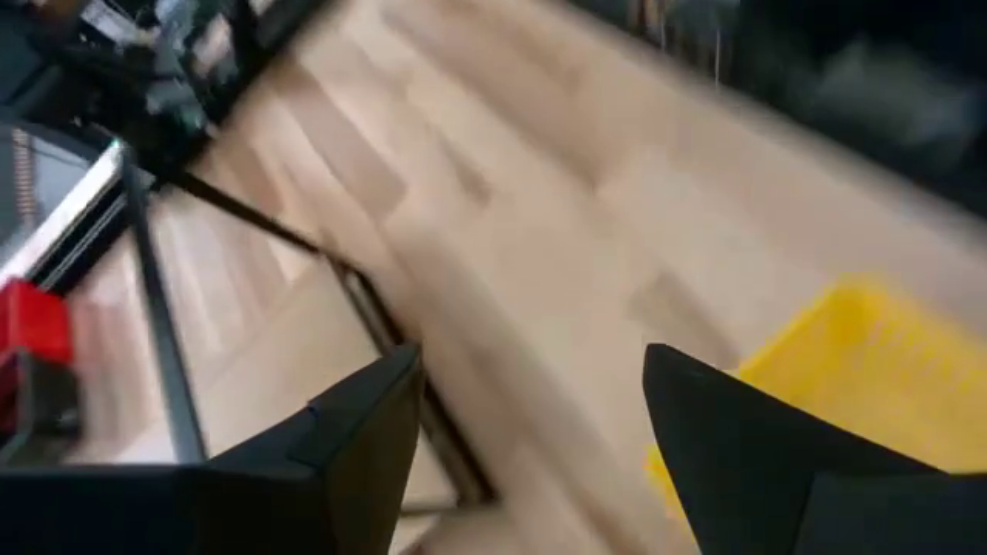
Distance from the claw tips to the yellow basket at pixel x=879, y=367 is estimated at 19 centimetres.
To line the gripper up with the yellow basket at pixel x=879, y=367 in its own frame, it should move 16 centimetres to the right and 5 centimetres down.
